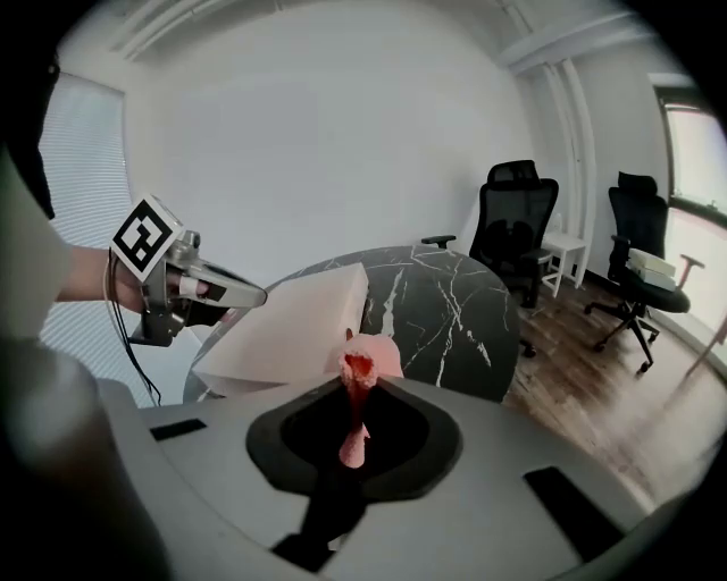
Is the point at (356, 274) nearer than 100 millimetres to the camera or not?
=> no
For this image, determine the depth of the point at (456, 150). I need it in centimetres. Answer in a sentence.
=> The z-distance from the camera to the point at (456, 150) is 88.3 centimetres.
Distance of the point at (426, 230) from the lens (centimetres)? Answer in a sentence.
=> The point at (426, 230) appears at a camera distance of 107.4 centimetres.
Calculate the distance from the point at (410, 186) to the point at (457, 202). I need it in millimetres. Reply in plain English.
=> Straight-line distance, the point at (410, 186) to the point at (457, 202): 365 millimetres.
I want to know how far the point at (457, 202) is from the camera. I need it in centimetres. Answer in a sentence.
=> The point at (457, 202) appears at a camera distance of 102.8 centimetres.
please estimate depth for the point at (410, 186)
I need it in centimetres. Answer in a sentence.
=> The point at (410, 186) appears at a camera distance of 95.0 centimetres.
